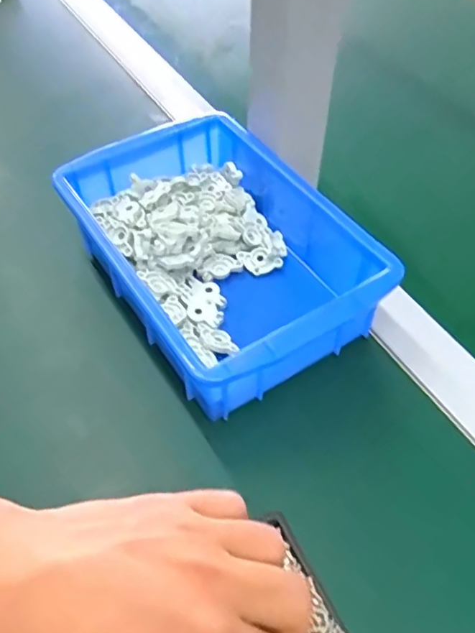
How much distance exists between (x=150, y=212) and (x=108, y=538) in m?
0.239

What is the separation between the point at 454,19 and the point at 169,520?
63.2cm

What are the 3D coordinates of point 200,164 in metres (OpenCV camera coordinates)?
(-0.028, -0.113, 0.422)

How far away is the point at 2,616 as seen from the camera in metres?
0.164

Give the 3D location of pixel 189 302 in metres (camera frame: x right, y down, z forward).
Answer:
(-0.030, -0.009, 0.356)

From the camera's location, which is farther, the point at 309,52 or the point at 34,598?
the point at 309,52

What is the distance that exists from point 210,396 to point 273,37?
0.680 ft

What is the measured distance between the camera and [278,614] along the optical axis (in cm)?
19.7

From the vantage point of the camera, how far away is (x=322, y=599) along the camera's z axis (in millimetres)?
244

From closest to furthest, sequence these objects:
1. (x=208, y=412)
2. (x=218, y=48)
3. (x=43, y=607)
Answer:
(x=43, y=607)
(x=208, y=412)
(x=218, y=48)

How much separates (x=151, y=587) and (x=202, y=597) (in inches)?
0.66

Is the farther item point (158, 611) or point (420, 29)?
point (420, 29)

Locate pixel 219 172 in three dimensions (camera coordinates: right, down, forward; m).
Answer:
(-0.013, -0.107, 0.421)

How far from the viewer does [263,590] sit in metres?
0.193

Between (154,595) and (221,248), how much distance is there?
0.248 metres

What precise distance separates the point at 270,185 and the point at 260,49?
0.318 feet

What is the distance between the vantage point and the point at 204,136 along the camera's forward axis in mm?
411

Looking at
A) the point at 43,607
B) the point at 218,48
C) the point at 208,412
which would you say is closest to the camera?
the point at 43,607

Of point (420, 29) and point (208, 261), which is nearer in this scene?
point (208, 261)

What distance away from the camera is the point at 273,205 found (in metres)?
0.409

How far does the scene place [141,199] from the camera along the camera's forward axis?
1.259 feet

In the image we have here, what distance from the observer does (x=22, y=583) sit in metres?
0.169

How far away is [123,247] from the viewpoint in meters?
0.361
